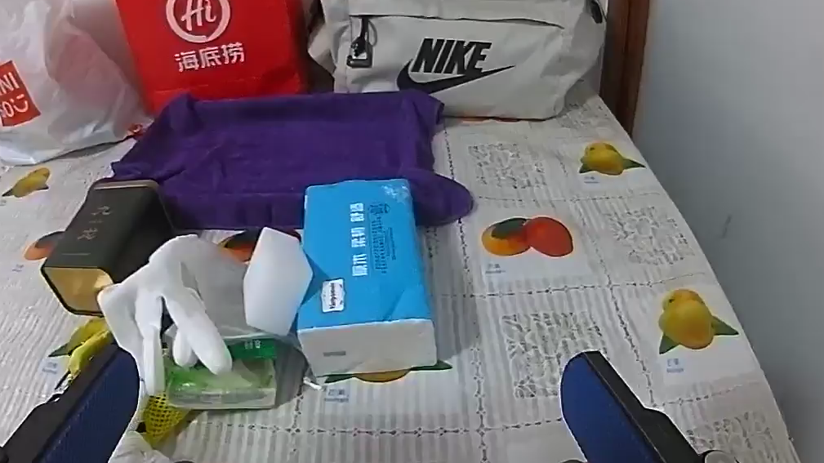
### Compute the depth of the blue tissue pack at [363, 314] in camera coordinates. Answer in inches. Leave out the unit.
12.4

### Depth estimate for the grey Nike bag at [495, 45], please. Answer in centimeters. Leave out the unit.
55.4

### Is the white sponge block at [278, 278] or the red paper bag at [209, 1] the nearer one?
white sponge block

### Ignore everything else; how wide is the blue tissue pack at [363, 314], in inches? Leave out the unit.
3.0

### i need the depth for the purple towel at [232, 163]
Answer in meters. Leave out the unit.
0.568

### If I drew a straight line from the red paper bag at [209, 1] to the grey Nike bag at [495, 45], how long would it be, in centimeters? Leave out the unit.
35.3

